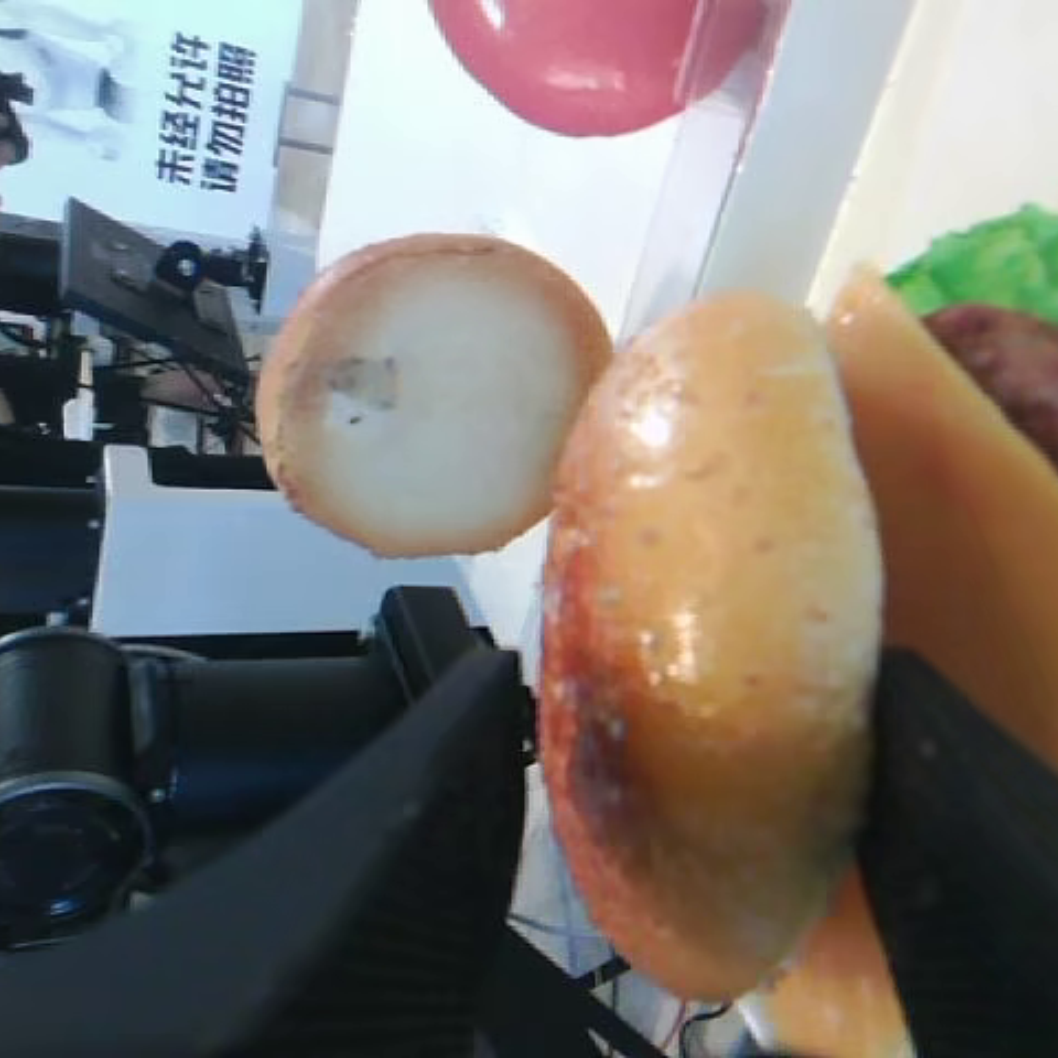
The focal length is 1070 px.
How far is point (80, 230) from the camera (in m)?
1.07
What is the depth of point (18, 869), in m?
0.35
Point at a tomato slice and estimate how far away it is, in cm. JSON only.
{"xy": [585, 67], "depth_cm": 24.3}
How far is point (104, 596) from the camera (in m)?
0.83
